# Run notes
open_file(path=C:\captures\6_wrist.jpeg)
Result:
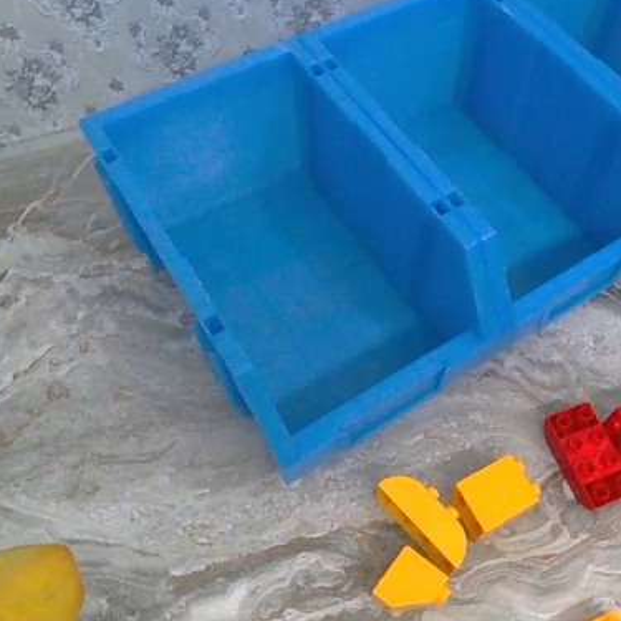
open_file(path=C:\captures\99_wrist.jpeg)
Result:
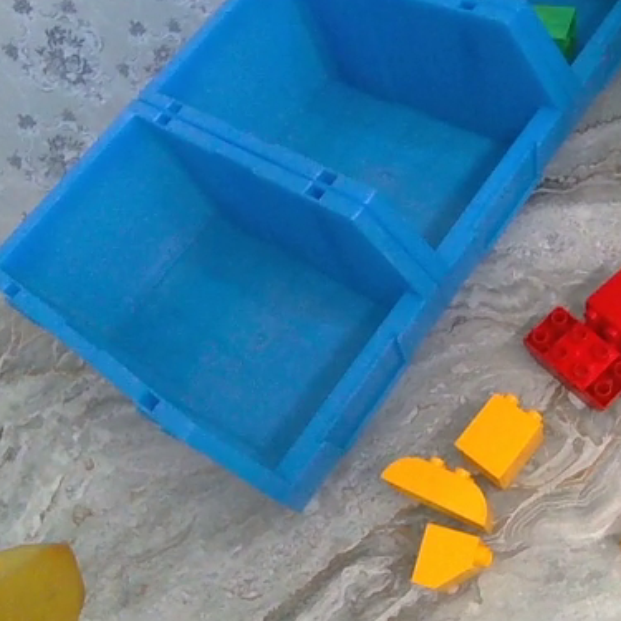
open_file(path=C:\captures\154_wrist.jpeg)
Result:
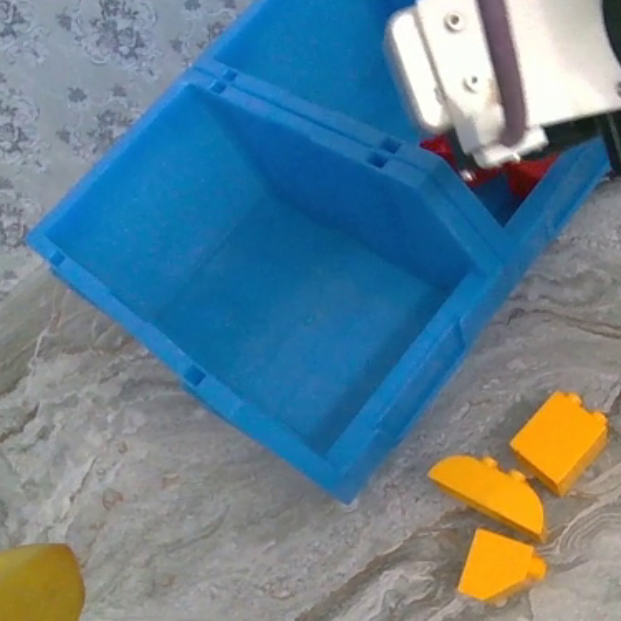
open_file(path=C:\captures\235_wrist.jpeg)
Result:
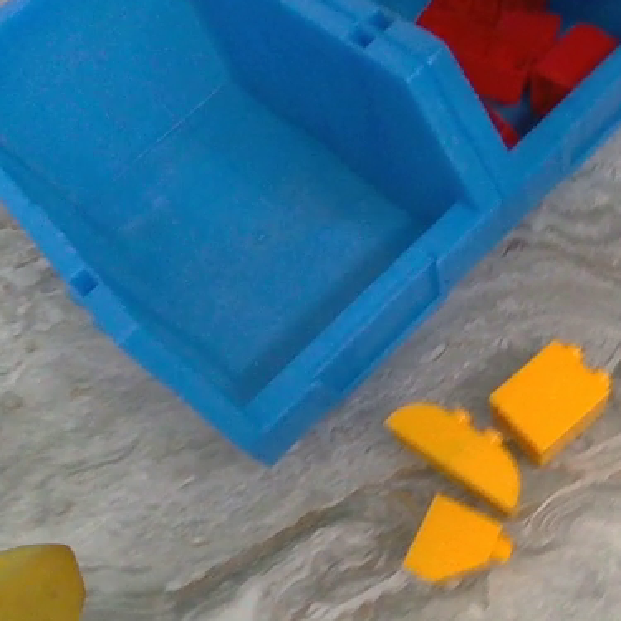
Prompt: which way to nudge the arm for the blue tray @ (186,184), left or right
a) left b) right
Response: a) left

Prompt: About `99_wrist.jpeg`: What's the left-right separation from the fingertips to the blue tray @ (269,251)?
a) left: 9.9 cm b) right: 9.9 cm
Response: a) left: 9.9 cm

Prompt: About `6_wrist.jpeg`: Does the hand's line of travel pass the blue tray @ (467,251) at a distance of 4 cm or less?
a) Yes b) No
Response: b) No

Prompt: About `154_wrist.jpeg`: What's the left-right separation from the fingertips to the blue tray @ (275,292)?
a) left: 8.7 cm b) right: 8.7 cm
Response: a) left: 8.7 cm

